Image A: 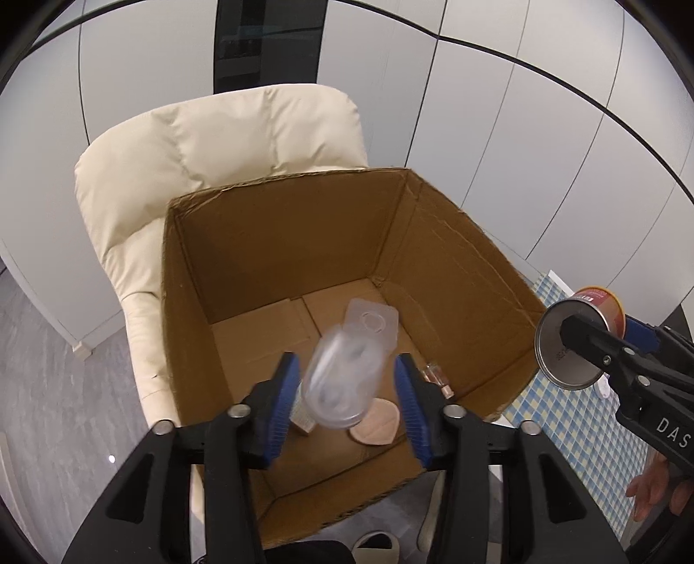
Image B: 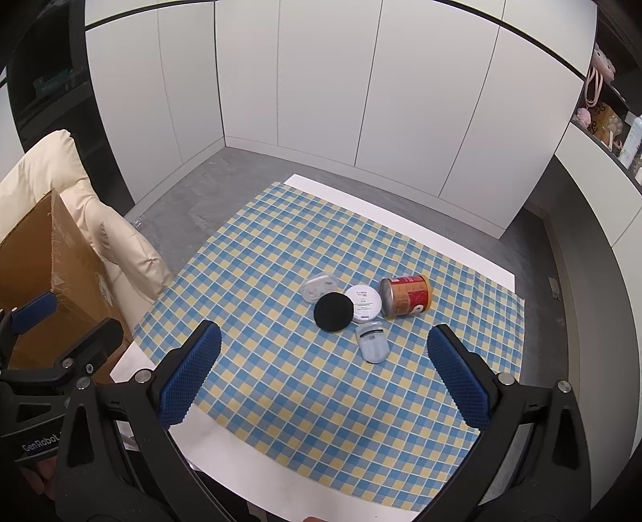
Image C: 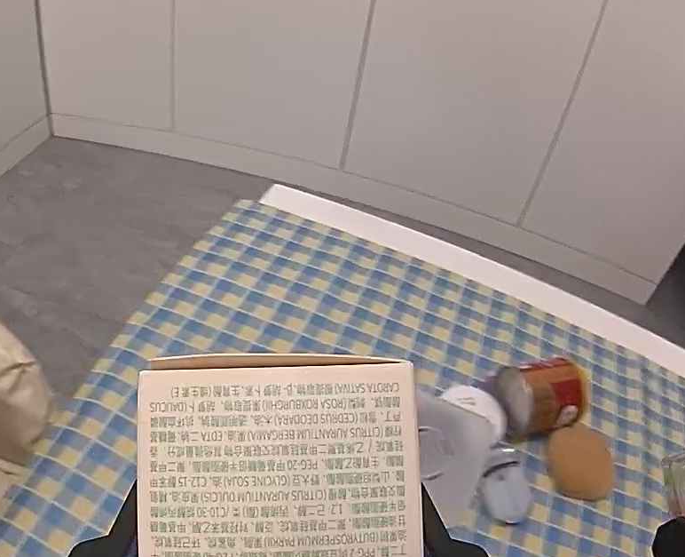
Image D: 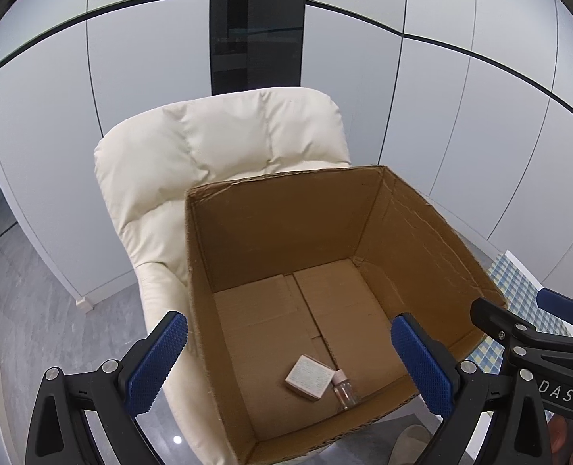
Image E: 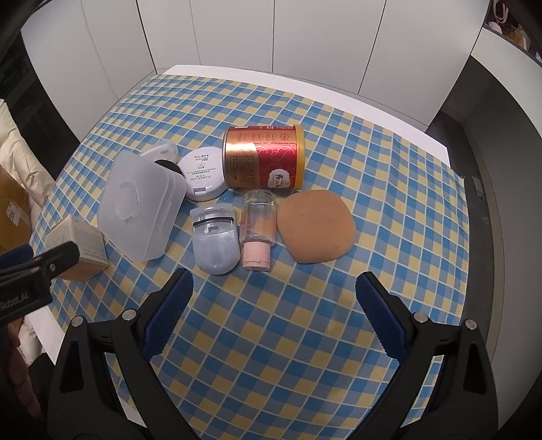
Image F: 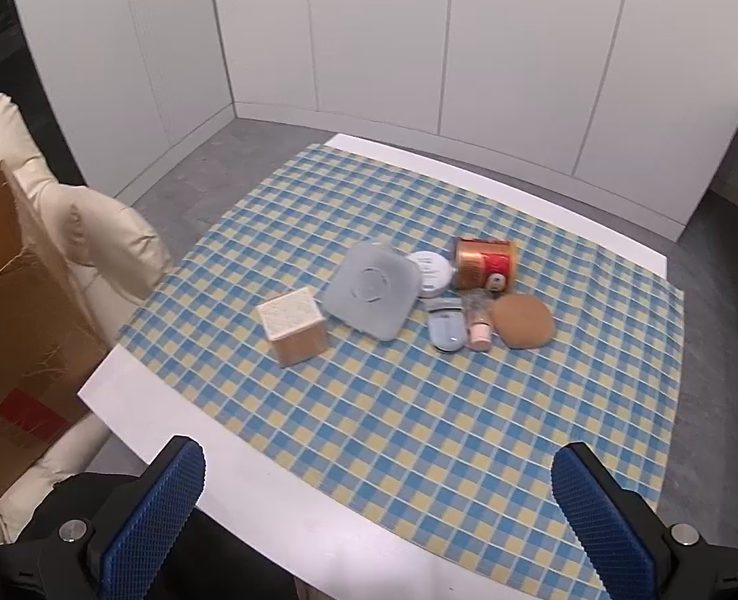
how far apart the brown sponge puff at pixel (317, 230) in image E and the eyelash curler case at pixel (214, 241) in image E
78 millimetres
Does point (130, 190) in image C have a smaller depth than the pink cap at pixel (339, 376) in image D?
no
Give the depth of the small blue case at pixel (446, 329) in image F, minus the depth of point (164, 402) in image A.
197 millimetres
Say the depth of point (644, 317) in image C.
1316 millimetres
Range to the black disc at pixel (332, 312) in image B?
319 millimetres
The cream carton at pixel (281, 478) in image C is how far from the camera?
85 millimetres
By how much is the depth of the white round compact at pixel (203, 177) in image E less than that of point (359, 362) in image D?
150 millimetres
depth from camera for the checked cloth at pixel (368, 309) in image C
471 millimetres
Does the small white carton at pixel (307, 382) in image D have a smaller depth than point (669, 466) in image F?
yes
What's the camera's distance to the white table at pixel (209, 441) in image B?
209 millimetres
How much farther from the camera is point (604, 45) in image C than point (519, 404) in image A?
669 millimetres
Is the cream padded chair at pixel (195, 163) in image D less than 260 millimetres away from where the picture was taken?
no
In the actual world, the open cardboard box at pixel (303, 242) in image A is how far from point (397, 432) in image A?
278 millimetres
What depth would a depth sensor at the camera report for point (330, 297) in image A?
438 millimetres
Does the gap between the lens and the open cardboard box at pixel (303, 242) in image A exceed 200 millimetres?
yes
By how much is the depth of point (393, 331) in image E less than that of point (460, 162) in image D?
990 millimetres
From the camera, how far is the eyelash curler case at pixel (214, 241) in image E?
151 millimetres
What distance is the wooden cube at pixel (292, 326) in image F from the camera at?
349 millimetres
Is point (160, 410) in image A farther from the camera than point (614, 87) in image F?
no
